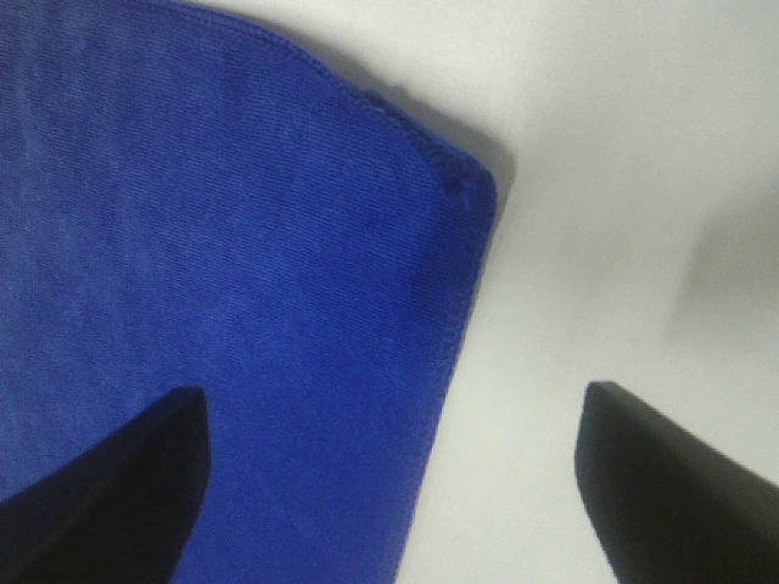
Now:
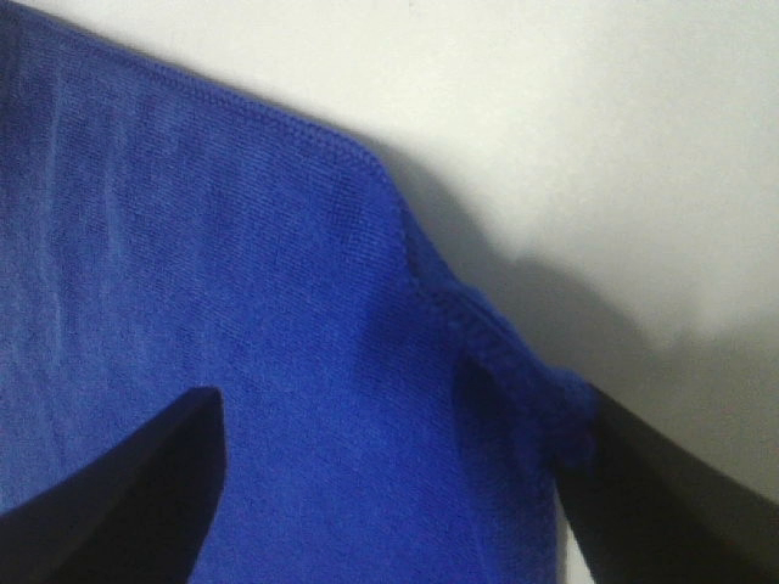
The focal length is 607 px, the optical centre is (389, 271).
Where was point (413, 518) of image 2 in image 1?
[326, 319]
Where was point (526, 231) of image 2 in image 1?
[387, 79]
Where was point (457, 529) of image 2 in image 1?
[358, 318]
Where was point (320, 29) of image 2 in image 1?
out of view
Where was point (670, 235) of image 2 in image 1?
[481, 67]
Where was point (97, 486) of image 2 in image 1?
on the gripper
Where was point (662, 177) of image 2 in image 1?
[472, 25]
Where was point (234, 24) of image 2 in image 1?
out of view
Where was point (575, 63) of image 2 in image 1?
out of view
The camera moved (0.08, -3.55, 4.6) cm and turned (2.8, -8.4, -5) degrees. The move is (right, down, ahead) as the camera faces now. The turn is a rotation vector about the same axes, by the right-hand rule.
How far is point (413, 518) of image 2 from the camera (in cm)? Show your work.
Same point in image 1: (326, 319)
Lens distortion: small
With the camera's turn undone = (326, 319) rotated by (-2.8, 8.4, 5) degrees = (410, 347)
Shift in y = 347 - 518 = -171 px
Pixels from centre = 347 - 271 = 76 px
Depth = (focal length * move down - pixels from centre * move ahead) / shift = (607 * (-3.55) - 76 * 4.6) / (-171) = (-2154.85 - 349.6) / (-171) = -2504.45 / (-171) = 14.6 cm
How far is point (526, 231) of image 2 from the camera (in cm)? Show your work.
Same point in image 1: (387, 79)
Lens distortion: small
With the camera's turn undone = (387, 79) rotated by (-2.8, 8.4, 5) degrees = (491, 113)
Shift in y = 113 - 231 = -118 px
Pixels from centre = 113 - 271 = -158 px
Depth = (focal length * move down - pixels from centre * move ahead) / shift = (607 * (-3.55) - (-158) * 4.6) / (-118) = (-2154.85 - (-726.8)) / (-118) = -1428.05 / (-118) = 12.1 cm
